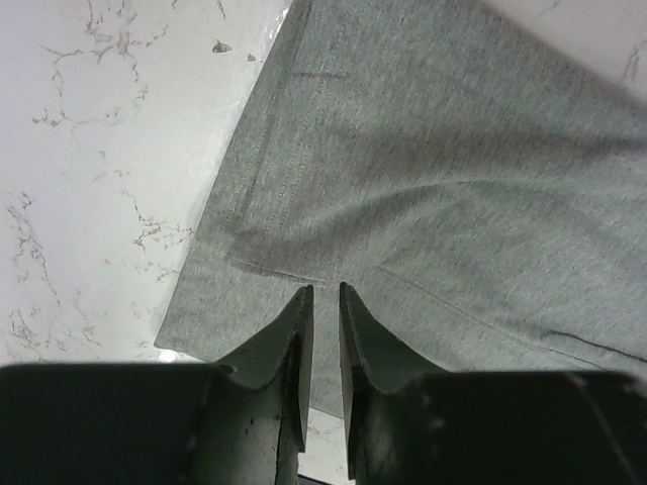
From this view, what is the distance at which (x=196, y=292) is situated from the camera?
0.269m

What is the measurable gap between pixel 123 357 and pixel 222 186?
0.180 metres

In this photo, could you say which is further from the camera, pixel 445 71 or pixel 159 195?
pixel 159 195

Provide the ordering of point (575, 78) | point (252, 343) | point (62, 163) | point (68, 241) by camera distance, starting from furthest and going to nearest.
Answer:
point (68, 241) → point (62, 163) → point (575, 78) → point (252, 343)

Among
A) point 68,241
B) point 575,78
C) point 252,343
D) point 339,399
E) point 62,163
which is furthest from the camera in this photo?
point 339,399

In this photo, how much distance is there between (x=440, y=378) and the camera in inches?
1.32

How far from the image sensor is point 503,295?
254 mm

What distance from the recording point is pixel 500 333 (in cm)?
27.2

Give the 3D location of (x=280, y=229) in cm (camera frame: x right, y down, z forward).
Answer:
(-2.9, -0.9, 23.7)

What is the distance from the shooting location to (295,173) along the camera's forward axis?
219mm

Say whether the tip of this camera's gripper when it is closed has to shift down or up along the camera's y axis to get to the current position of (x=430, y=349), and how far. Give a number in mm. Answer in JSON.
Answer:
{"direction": "down", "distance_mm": 57}

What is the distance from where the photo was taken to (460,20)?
0.176 meters

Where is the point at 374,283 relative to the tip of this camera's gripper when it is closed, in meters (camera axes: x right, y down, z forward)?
(0.031, 0.007, 0.107)

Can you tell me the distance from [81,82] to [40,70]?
20mm

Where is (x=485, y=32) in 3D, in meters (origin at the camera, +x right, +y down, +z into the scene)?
(0.071, -0.096, 0.178)

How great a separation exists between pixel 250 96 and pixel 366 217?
91 mm

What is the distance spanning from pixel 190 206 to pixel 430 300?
162 mm

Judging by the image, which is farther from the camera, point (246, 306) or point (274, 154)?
point (246, 306)

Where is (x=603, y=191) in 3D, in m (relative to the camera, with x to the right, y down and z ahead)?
(0.148, -0.029, 0.213)

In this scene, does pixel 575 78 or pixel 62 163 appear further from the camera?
pixel 62 163

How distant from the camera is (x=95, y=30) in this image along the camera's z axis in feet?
0.617

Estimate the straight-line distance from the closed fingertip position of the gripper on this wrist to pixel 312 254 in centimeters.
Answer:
9.4

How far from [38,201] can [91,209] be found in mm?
33

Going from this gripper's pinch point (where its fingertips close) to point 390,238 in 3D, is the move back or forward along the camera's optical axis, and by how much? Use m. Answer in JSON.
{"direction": "forward", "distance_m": 0.089}

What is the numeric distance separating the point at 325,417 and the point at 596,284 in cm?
22.8

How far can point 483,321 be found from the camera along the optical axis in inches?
10.50

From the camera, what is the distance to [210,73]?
0.639 ft
